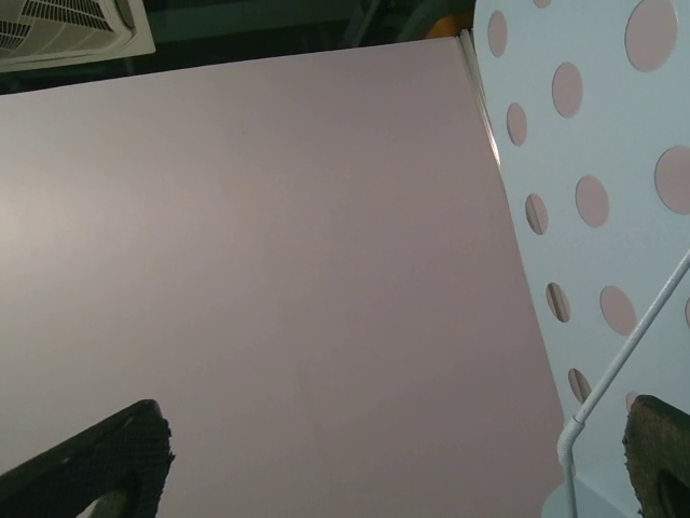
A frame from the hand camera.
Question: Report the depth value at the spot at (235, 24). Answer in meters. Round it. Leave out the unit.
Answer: 2.79

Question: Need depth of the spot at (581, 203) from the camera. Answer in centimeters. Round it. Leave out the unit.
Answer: 17

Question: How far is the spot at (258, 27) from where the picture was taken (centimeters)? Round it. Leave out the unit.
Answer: 287

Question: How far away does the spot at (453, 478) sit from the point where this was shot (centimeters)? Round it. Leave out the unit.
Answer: 71

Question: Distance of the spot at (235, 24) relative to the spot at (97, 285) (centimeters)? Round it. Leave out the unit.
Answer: 261

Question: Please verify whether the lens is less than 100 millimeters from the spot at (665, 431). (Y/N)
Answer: Y.

